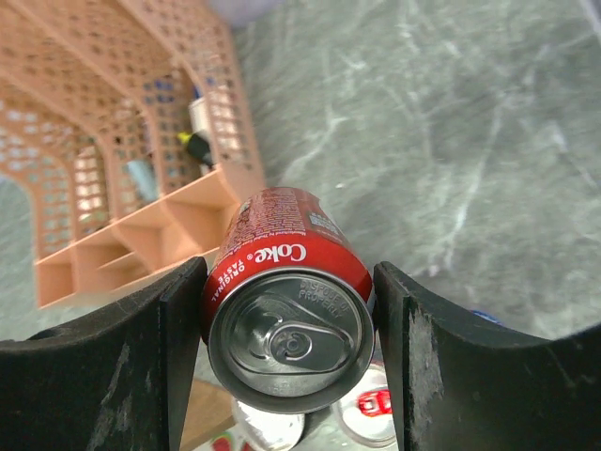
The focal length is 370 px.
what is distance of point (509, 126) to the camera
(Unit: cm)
34.2 cm

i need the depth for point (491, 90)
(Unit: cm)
35.3 cm

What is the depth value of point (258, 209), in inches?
5.9 in

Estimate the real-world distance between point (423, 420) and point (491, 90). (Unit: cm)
35.3 cm

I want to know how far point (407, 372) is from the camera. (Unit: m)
0.097 m

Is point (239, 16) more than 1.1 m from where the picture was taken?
no

